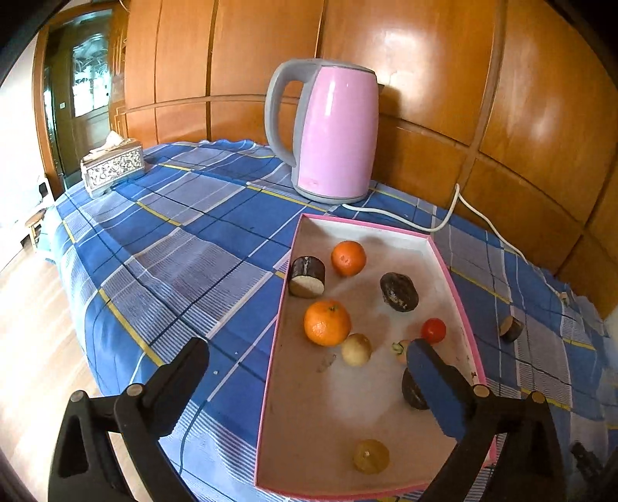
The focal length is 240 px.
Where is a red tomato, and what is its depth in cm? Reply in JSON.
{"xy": [434, 330], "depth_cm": 19.8}
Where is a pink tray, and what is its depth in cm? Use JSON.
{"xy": [323, 405], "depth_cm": 16.0}
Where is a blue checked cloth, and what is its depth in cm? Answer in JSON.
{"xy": [183, 251], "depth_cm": 27.1}
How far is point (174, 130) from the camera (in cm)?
69.7
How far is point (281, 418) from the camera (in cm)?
15.0
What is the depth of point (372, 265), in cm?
28.1
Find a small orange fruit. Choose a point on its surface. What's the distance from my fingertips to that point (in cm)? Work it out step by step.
Where the fingertips would meet: pixel (306, 331), depth: about 13.1 cm
Small orange fruit: pixel (327, 317), depth: about 18.4 cm
Forward = object depth - fingertip depth = 18.4 - 13.1 = 5.3 cm
Right of the fingertips: about 1.6 cm
Down from the fingertips: about 0.3 cm
Total distance = sqrt(forward^2 + right^2 + down^2) = sqrt(5.3^2 + 1.6^2 + 0.3^2) = 5.5 cm
